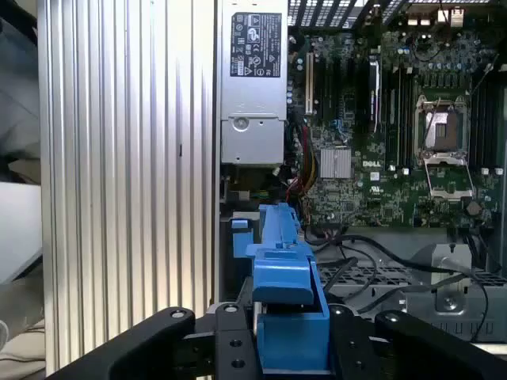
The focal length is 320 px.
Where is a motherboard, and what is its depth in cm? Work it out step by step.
Location: (416, 161)
Edges: (395, 226), (397, 32)
Size in pixels = √((397 - 395)² + (226 - 32)²) = 194 px
True size ≈ 28.2 cm
Depth = focal length × true size / size in pixels = 320 × 28.2 / 194 = 46.5 cm
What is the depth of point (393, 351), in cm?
9.9
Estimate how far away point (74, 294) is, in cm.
48.9
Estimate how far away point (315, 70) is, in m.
0.449
